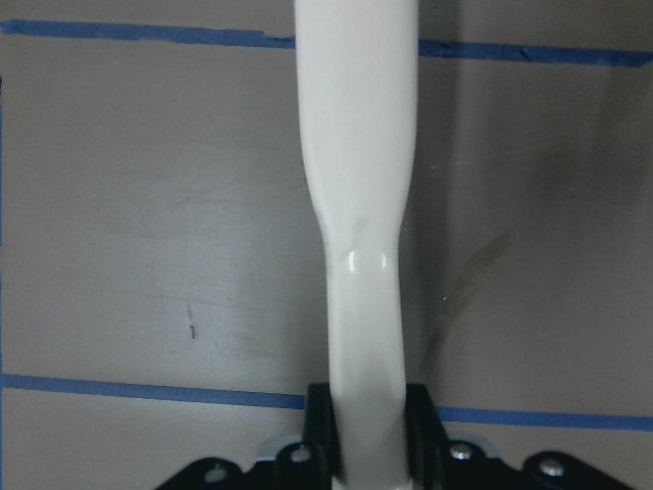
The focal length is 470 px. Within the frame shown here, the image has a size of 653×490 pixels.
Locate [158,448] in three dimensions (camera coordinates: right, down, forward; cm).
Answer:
(-11.8, 14.0, 32.8)

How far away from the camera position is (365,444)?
0.141 meters

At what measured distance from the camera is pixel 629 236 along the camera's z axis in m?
0.307

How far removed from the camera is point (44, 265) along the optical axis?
0.317 m

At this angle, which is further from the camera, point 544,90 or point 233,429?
point 233,429

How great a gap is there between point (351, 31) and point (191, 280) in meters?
0.222

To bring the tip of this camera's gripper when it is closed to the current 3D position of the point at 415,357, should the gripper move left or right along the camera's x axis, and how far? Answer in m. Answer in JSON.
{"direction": "right", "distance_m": 0.046}

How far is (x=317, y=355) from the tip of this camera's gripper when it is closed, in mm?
161

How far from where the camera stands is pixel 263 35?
0.981ft

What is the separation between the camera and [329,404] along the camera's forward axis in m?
0.142

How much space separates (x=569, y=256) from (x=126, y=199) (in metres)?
0.293

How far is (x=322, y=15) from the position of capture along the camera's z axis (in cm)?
13.7

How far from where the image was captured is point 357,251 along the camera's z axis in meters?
0.145

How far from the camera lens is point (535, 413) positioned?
1.047 ft

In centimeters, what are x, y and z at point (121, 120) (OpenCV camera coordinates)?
(-13.4, -8.2, 30.6)

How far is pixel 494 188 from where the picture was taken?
305mm

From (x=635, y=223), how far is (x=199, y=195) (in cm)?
28.4

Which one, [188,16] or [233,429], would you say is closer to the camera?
[188,16]

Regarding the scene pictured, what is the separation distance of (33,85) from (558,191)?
13.64 inches

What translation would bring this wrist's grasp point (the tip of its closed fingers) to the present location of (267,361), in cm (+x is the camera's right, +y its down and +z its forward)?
(-5.4, 2.0, 16.0)

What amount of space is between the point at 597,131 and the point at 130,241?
0.311 meters

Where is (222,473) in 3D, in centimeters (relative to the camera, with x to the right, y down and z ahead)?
(-2.4, 5.0, 10.5)

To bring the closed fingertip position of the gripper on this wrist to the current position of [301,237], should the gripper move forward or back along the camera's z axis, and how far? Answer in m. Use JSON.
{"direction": "forward", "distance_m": 0.151}

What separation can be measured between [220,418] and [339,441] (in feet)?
0.681

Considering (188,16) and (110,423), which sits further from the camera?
(110,423)
